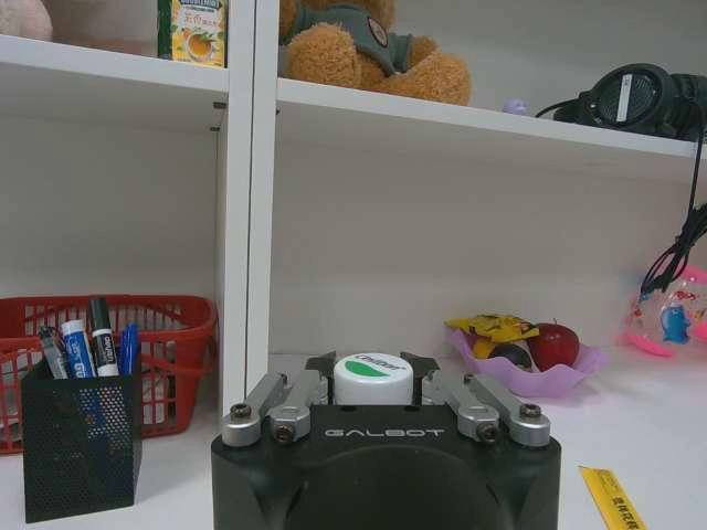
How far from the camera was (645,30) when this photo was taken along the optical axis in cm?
77.0

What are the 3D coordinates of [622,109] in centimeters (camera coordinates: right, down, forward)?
(34.4, -19.9, 53.8)

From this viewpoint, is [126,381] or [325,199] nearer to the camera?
[126,381]

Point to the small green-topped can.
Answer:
[375,379]

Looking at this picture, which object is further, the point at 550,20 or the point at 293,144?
the point at 550,20

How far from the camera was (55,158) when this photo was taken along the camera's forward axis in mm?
503

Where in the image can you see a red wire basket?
(167, 332)

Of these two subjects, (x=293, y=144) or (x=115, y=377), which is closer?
(x=115, y=377)

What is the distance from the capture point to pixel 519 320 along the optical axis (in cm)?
66.5

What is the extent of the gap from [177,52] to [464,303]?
1.830 feet

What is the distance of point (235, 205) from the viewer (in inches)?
13.91

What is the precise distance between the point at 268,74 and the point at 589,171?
23.61 inches

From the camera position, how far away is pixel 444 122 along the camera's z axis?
0.40 m

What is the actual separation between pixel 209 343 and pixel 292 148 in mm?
291

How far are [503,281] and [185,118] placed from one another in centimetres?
56.0

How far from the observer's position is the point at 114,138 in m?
0.52

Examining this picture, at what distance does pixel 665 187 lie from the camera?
84.0 centimetres

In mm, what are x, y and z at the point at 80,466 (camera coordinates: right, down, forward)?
(-200, 148, 318)

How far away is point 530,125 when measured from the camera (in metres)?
0.44
